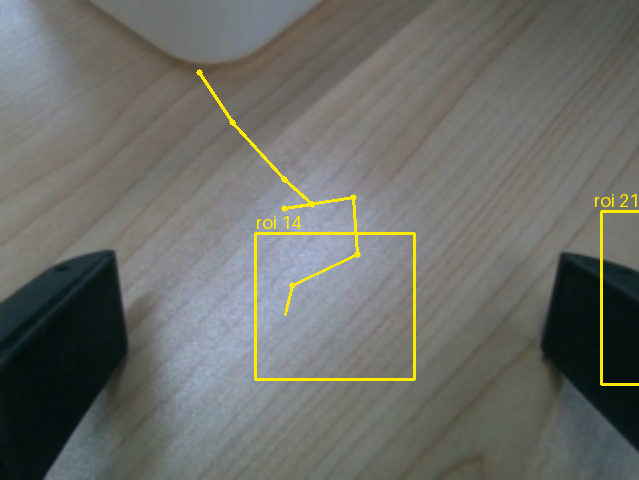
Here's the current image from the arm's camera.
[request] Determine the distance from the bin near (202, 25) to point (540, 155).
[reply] 10.2 cm
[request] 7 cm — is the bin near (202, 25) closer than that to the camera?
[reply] no
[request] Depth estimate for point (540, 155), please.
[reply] 12.5 cm
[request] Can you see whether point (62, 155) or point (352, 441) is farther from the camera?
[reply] point (62, 155)
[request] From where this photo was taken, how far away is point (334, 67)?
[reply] 13.8 cm
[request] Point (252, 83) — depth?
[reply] 13.4 cm
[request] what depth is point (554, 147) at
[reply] 12.7 cm
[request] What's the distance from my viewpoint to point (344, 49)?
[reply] 14.2 cm
